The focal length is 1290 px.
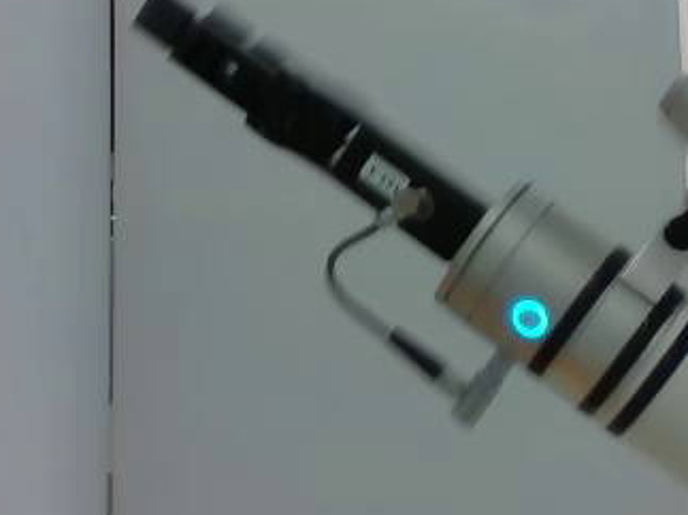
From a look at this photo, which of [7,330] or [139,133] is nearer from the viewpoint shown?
[7,330]

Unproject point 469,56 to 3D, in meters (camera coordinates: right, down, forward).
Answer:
(0.084, -0.136, 0.872)

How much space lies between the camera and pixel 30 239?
2.664 ft

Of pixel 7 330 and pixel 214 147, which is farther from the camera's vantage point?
pixel 214 147

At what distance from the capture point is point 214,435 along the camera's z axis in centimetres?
89.5

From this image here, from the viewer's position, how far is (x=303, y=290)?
888 millimetres

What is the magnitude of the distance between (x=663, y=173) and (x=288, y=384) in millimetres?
283

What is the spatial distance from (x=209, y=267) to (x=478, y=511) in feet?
0.812

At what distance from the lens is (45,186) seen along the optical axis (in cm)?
83.3

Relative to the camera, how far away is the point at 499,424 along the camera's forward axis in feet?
2.779

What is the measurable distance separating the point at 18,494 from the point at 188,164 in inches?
10.31

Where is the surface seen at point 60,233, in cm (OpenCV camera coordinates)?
(-18.7, -1.6, 85.2)

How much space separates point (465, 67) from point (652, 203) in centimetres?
15.3

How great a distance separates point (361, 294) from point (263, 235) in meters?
0.082

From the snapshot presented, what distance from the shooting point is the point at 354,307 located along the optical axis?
87.8cm

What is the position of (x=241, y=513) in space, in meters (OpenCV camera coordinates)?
(-0.070, 0.175, 0.884)

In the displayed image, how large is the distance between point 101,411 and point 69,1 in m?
0.284

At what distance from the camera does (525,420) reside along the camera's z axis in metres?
0.843

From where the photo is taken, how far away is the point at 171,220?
3.010 feet

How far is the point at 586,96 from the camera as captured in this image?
2.794 feet
